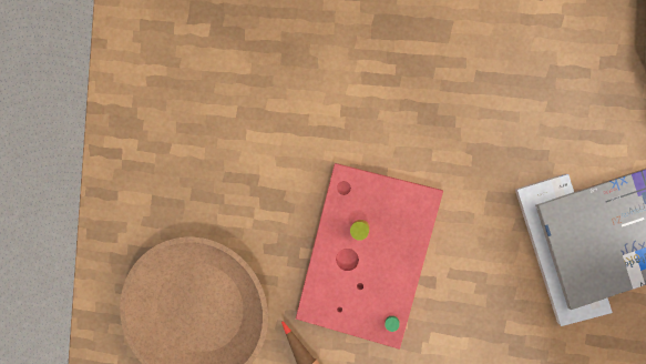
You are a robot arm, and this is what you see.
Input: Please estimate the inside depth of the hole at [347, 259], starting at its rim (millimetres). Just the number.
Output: 9
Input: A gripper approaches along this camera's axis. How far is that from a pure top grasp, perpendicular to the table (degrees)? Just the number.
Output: 7
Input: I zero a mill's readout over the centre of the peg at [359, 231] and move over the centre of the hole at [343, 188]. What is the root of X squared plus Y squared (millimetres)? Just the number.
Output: 36
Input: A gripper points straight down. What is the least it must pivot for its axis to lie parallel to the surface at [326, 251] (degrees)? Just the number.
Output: 90
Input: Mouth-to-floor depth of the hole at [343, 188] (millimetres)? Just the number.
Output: 6
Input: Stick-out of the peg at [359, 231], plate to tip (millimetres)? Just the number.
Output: 17
